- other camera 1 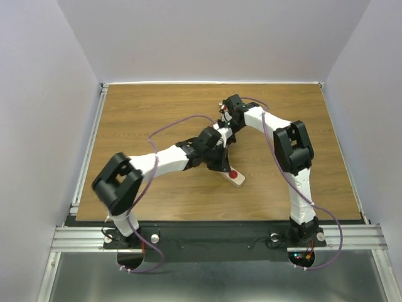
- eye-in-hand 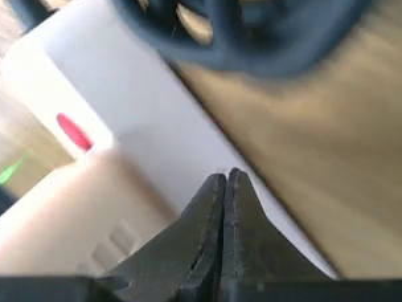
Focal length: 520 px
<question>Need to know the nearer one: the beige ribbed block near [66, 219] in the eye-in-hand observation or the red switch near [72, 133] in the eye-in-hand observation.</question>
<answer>The beige ribbed block.</answer>
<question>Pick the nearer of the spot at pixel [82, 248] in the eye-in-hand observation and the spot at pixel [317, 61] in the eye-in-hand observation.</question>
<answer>The spot at pixel [317, 61] in the eye-in-hand observation.</answer>
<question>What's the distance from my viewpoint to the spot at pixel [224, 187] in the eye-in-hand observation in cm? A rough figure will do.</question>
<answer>13 centimetres.</answer>
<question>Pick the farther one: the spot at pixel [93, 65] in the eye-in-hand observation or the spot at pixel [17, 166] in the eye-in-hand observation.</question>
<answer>The spot at pixel [17, 166] in the eye-in-hand observation.</answer>
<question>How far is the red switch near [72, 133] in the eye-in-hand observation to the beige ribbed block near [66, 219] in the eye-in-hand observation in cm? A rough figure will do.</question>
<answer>4 centimetres.</answer>
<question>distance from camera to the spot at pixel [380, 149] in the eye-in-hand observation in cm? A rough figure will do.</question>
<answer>13 centimetres.</answer>
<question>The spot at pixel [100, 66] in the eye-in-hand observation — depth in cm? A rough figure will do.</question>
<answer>15 centimetres.</answer>
